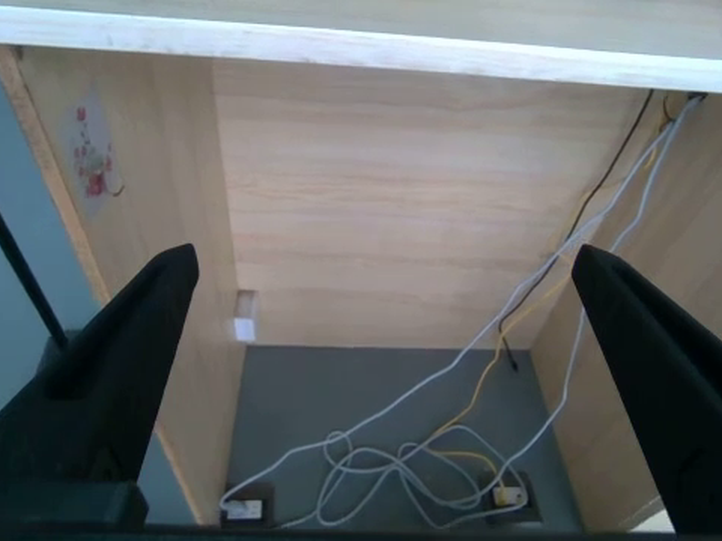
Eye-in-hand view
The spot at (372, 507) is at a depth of 99.6 centimetres.
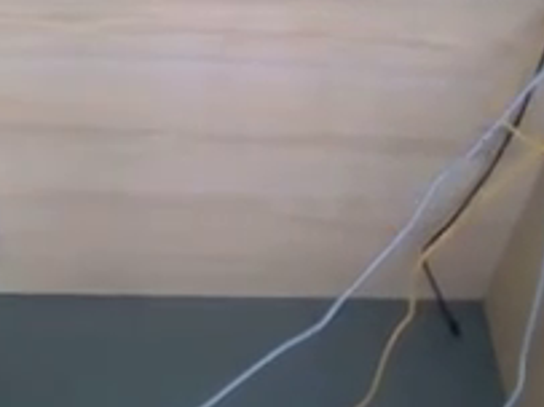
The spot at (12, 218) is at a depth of 110.7 centimetres.
